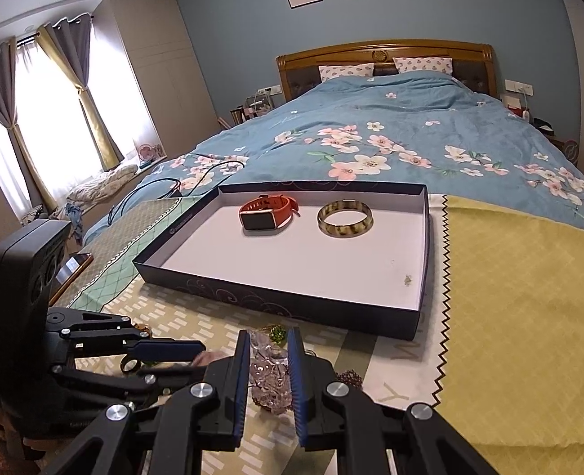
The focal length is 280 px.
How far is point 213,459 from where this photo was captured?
0.410 ft

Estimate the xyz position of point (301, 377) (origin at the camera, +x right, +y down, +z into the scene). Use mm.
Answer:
(4, 45, 81)

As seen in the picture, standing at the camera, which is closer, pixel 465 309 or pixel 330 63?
pixel 465 309

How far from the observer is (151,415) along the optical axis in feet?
0.199

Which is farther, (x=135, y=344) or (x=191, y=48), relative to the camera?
(x=191, y=48)

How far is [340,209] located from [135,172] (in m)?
2.394

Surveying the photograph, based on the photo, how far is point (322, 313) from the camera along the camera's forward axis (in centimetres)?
19.4

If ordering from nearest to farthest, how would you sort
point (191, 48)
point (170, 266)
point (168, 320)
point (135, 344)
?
point (135, 344) < point (168, 320) < point (170, 266) < point (191, 48)

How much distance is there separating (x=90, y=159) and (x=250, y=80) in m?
1.731

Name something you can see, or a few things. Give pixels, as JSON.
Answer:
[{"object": "floral duvet", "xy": [400, 148]}, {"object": "yellow cloth", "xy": [535, 319]}]

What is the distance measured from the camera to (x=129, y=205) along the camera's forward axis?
3.016 ft

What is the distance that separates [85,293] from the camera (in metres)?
0.307

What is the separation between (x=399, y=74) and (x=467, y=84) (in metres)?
0.529

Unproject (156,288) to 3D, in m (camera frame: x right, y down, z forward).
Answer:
(-0.155, 0.056, 0.286)

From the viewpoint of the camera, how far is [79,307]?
286mm

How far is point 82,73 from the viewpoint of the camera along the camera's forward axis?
167.0cm

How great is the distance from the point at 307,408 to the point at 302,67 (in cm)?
251.4

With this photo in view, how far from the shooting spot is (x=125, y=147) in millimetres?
2310
